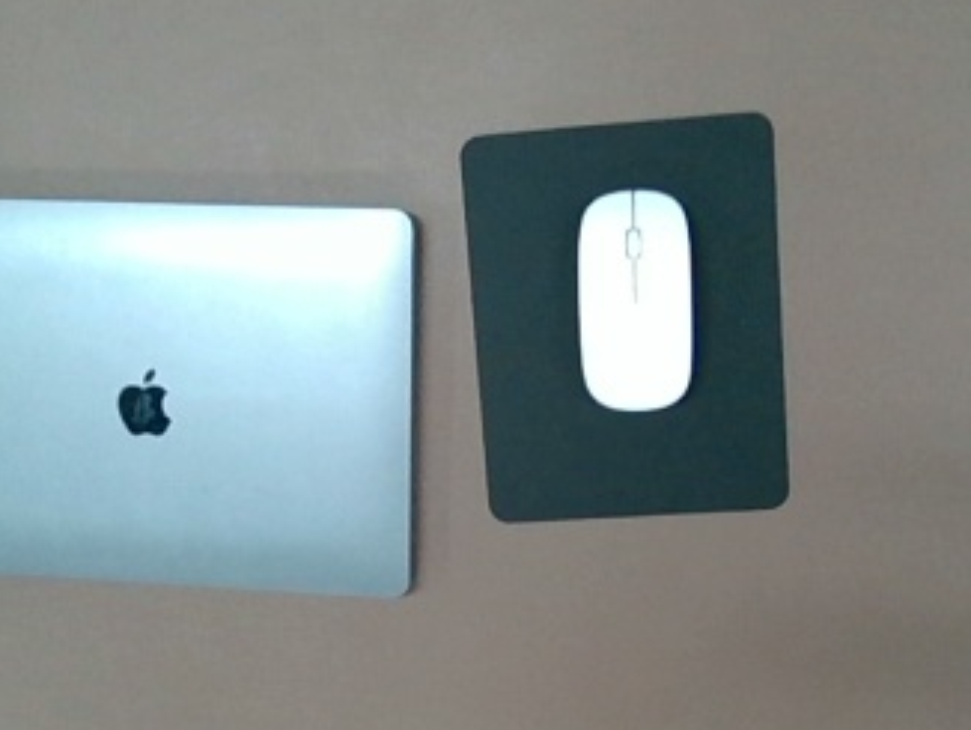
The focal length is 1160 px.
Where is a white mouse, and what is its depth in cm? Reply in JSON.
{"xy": [632, 254], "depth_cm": 60.1}
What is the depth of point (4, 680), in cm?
68.5
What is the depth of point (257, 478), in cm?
64.5
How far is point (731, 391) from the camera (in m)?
0.62
